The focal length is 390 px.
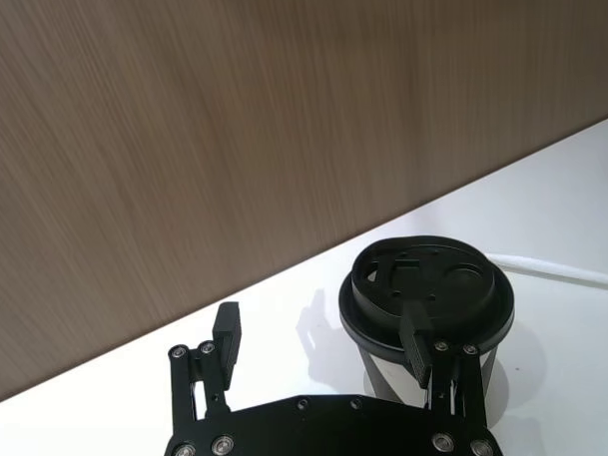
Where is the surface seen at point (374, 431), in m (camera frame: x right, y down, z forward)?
(0.020, 0.056, 0.109)

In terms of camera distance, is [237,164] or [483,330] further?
[237,164]

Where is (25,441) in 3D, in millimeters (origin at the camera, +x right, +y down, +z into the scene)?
(-195, 150, 277)

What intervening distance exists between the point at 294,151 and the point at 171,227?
0.427ft

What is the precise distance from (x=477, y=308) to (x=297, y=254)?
0.25 metres

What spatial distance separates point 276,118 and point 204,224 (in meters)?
0.11

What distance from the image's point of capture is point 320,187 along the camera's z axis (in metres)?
0.40

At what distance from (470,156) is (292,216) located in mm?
254

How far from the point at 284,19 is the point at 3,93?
21.2 cm

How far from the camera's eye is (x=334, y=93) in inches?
14.61

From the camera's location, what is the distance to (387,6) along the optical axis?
1.202ft

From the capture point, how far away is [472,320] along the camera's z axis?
178mm

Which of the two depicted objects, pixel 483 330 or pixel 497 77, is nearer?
pixel 483 330

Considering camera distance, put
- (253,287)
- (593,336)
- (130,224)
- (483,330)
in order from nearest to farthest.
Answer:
1. (483,330)
2. (593,336)
3. (130,224)
4. (253,287)

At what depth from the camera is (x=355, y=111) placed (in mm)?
388

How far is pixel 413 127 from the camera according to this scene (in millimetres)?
428

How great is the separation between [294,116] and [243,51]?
7.0cm

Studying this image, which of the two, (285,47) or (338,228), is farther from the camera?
(338,228)

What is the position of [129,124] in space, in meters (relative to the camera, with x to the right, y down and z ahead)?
(-0.132, -0.078, 0.296)

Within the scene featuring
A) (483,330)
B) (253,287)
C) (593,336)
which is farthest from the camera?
(253,287)

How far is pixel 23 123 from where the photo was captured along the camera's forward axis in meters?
0.27

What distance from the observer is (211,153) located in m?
0.33

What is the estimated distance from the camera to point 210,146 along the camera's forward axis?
0.33 meters
